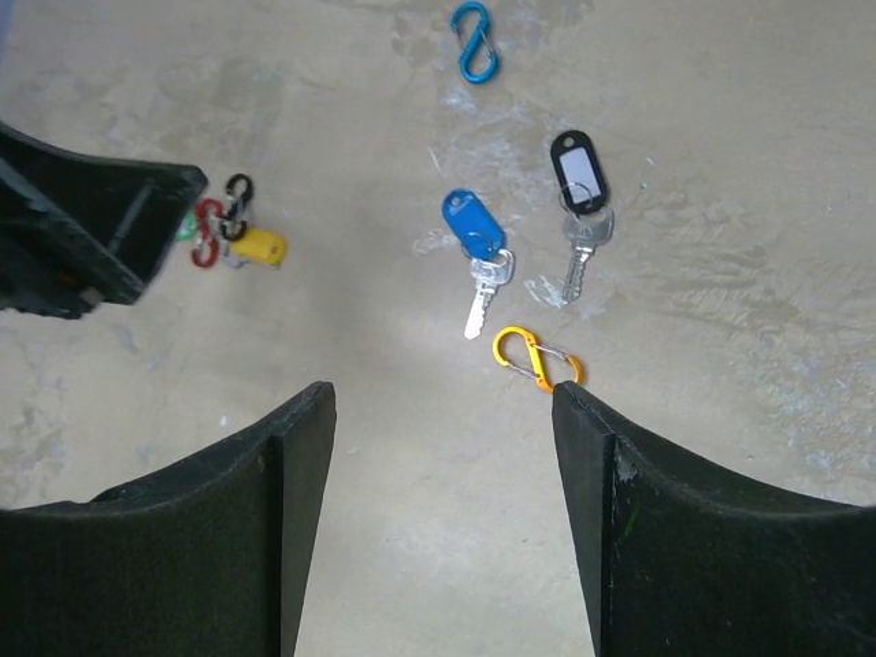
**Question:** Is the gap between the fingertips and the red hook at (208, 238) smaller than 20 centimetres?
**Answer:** No

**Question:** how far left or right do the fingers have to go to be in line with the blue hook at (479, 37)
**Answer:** 2 centimetres right

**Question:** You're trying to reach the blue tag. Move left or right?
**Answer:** Right

